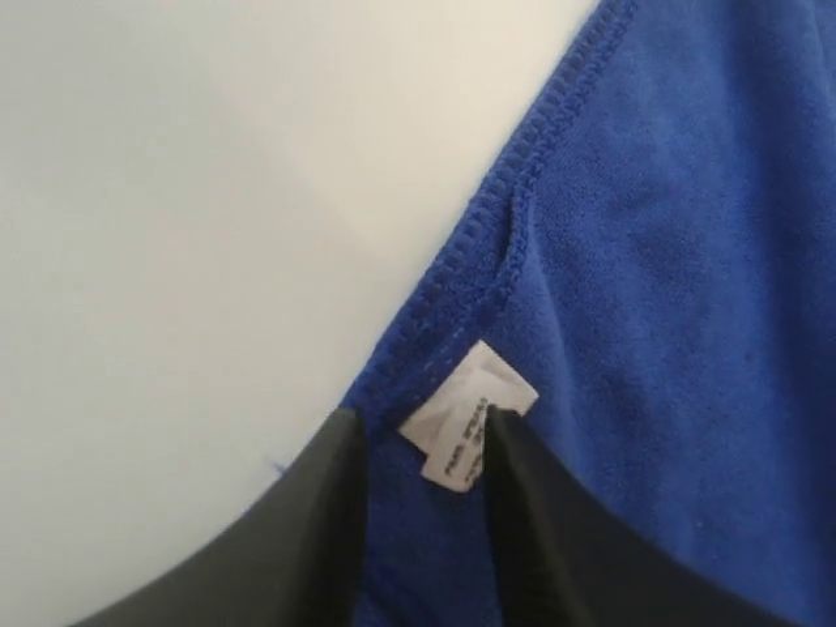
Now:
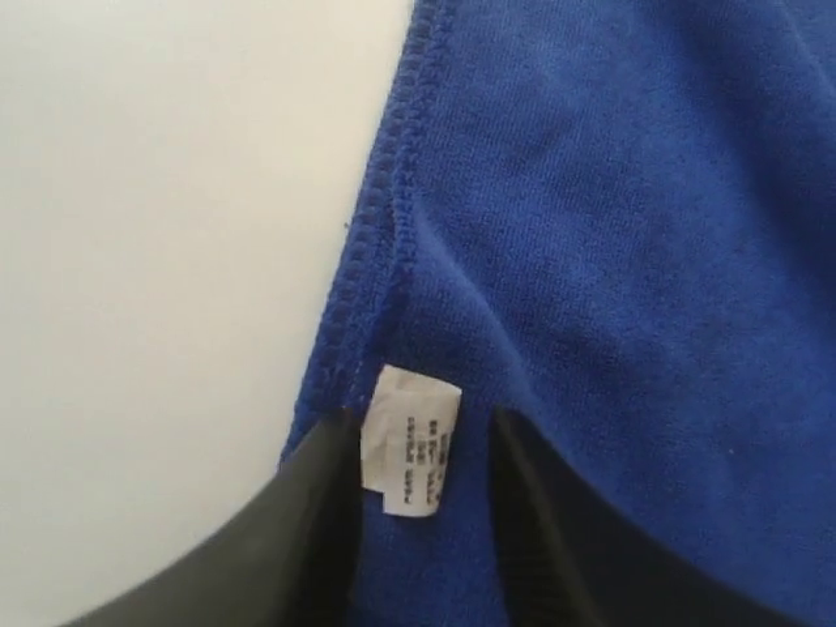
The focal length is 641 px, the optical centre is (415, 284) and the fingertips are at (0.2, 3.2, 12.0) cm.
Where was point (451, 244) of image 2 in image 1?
[546, 255]
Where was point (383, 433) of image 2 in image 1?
[453, 401]
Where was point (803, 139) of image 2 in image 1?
[831, 284]
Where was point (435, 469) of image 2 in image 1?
[482, 454]
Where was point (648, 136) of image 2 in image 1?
[713, 232]
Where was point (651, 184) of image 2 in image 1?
[705, 273]
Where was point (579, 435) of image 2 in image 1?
[593, 465]
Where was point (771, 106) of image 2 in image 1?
[814, 247]
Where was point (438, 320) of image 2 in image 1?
[519, 317]
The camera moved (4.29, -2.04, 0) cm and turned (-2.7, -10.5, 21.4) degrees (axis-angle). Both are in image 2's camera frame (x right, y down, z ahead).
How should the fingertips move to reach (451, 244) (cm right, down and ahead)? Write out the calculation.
Same point in image 1: (546, 255)
Lens distortion: small
With the camera's turn undone = (546, 255) rotated by (2.7, 10.5, -21.4) degrees = (646, 152)
Parallax in x = 646 - 451 = 195 px
Pixels from centre = 646 - 415 = 231 px
Depth = (focal length * move right - pixels from centre * move ahead) / parallax = (641 * 4.29 - 231 * 0) / 195 = (2749.89 - 0) / 195 = 2749.89 / 195 = 14.1 cm
Right of the camera = (x - centre x) * depth / focal length = (451 - 415) * 14.1 / 641 = 0.8 cm
Down from the camera = (y - centre y) * depth / focal length = (244 - 284) * 14.1 / 641 = -0.9 cm
From the fingertips = (right, down, depth) - fingertips = (0.8, -0.9, 14.1) - (0.2, 3.2, 12.0) = (0.6, -4.1, 2.1) cm
Would the fingertips close on that exact spot? no
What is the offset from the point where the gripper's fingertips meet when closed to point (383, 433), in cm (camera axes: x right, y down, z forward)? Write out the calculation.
Same point in image 1: (453, 401)
Lens distortion: small
With the camera's turn undone = (453, 401) rotated by (2.7, 10.5, -21.4) degrees = (606, 329)
Parallax in x = 606 - 383 = 223 px
Pixels from centre = 606 - 415 = 191 px
Depth = (focal length * move right - pixels from centre * move ahead) / parallax = (641 * 4.29 - 191 * 0) / 223 = (2749.89 - 0) / 223 = 2749.89 / 223 = 12.3 cm
Right of the camera = (x - centre x) * depth / focal length = (383 - 415) * 12.3 / 641 = -0.6 cm
Down from the camera = (y - centre y) * depth / focal length = (433 - 284) * 12.3 / 641 = 2.9 cm
From the fingertips = (right, down, depth) - fingertips = (-0.6, 2.9, 12.3) - (0.2, 3.2, 12.0) = (-0.8, -0.3, 0.3) cm
Would the fingertips close on that exact spot? yes
